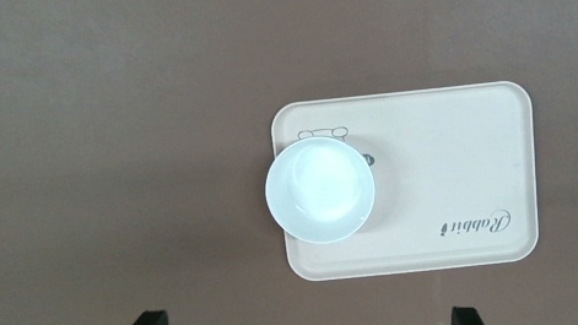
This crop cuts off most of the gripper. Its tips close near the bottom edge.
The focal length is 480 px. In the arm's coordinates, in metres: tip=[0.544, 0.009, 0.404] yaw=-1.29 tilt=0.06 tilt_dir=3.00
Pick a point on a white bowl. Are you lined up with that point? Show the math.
White bowl: at (320, 180)
Spot straight below the gripper: (341, 147)
Offset right in the picture ≈ -0.026 m
Offset up in the picture ≈ -0.044 m
Picture right, in the arm's axes = (cos(yaw), sin(yaw)) = (cos(-1.29), sin(-1.29)) = (0.277, -0.961)
Picture up, in the arm's axes = (-sin(yaw), cos(yaw)) = (0.961, 0.277)
Move = offset right × picture right + offset up × picture up = -0.026 × (0.277, -0.961) + (-0.044) × (0.961, 0.277) = (-0.049, 0.013) m
New position = tip + move = (0.544, 0.009) + (-0.049, 0.013) = (0.495, 0.022) m
Distance to move = √((-0.049)² + 0.013²) = 0.051 m
Lined up (within 0.02 m)? 0.051 ≥ 0.02, so no
